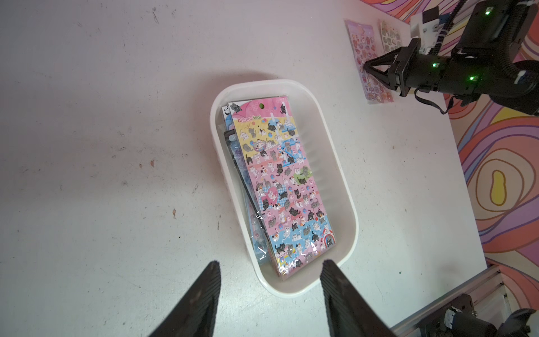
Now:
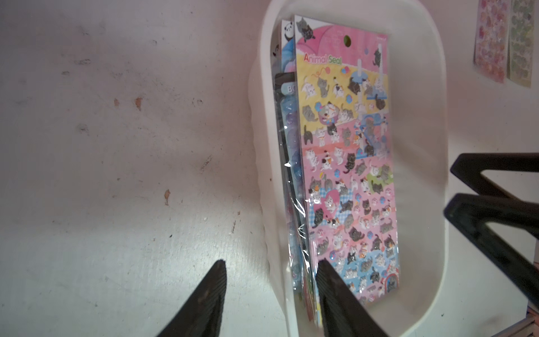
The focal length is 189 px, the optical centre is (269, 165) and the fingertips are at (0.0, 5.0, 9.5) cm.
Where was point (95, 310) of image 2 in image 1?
[139, 290]
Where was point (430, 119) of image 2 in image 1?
[322, 134]
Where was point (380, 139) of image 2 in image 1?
[297, 152]
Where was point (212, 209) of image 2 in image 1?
[202, 216]
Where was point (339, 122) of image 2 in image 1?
[267, 148]
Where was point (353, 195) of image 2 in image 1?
[287, 188]
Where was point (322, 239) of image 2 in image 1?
[271, 217]
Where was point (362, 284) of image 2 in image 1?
[306, 243]
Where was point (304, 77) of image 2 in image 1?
[240, 130]
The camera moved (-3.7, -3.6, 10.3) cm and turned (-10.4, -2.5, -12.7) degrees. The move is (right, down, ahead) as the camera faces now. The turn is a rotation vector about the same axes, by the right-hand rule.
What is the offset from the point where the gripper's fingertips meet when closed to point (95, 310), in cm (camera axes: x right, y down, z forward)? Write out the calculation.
In image 1: (139, 290)
Lens distortion: small
Without the rotation = (139, 290) rotated by (10.4, 2.5, 12.7) degrees = (143, 217)
Disparity in y = 217 − 310 = -93 px
Pixels from centre = 217 − 165 = 52 px
Depth = (focal length × move down − pixels from centre × move ahead) ÷ disparity = (189 × (-3.6) − 52 × 10.3) ÷ (-93) = (-680.4 − 535.6) ÷ (-93) = -1216 ÷ (-93) = 13.1 cm
Right of the camera ≈ -12.1 cm
Down from the camera ≈ 9.4 cm
From the fingertips = (right, down, depth) − fingertips = (-12.1, 9.4, 13.1) − (0.0, 5.0, 9.5) = (-12.1, 4.4, 3.6) cm
Would the fingertips close on that exact spot? no
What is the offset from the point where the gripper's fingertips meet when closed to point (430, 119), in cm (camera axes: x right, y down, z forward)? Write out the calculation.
In image 1: (322, 134)
Lens distortion: small
Without the rotation = (322, 134) rotated by (10.4, 2.5, 12.7) degrees = (343, 111)
Disparity in x = 343 − 430 = -87 px
Pixels from centre = 343 − 269 = 74 px
Depth = (focal length × move right − pixels from centre × move ahead) ÷ disparity = (189 × (-3.7) − 74 × 10.3) ÷ (-87) = (-699.3 − 762.2) ÷ (-87) = -1461.5 ÷ (-87) = 16.8 cm
Right of the camera ≈ 14.4 cm
Down from the camera ≈ -3.9 cm
From the fingertips = (right, down, depth) − fingertips = (14.4, -3.9, 16.8) − (0.0, 5.0, 9.5) = (14.4, -8.9, 7.3) cm
Would the fingertips close on that exact spot? no
